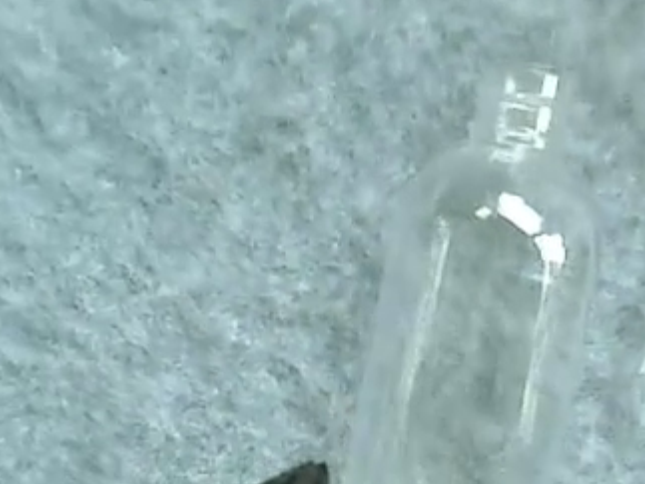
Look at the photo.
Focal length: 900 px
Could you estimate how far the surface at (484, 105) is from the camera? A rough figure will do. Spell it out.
one hundred ninety-one millimetres

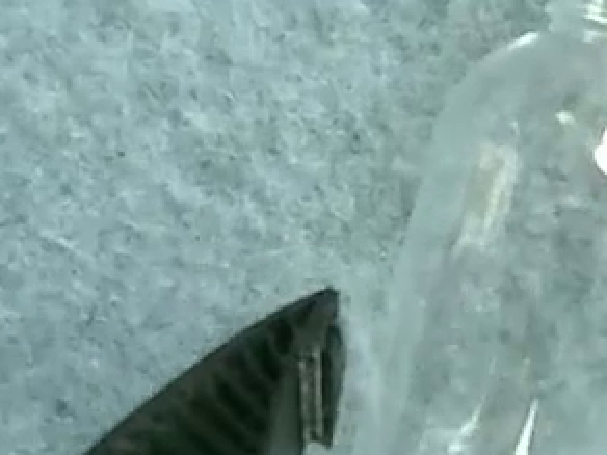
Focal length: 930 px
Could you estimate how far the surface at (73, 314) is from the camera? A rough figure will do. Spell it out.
one hundred sixty-five millimetres

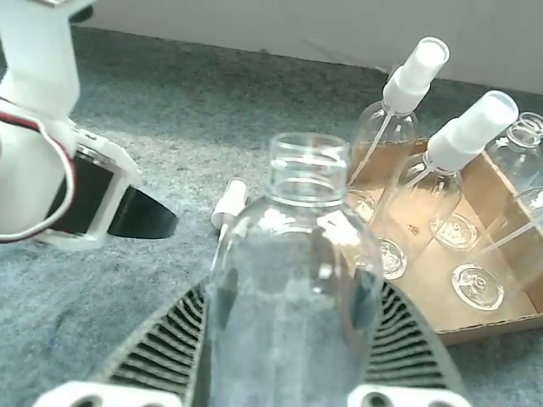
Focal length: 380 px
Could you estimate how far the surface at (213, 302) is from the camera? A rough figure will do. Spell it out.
one hundred six millimetres

